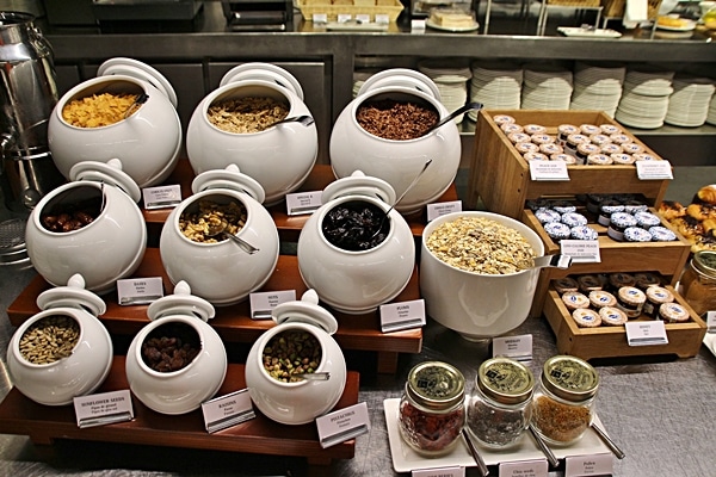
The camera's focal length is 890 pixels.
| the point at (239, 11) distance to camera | 1.90 metres |
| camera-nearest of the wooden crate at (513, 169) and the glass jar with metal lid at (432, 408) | the glass jar with metal lid |
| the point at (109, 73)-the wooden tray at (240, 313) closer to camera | the wooden tray at (240, 313) |
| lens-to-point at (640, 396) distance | 1.31 metres |
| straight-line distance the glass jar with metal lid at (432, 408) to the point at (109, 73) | 0.80 metres |
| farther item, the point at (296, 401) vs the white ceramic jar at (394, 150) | the white ceramic jar at (394, 150) |
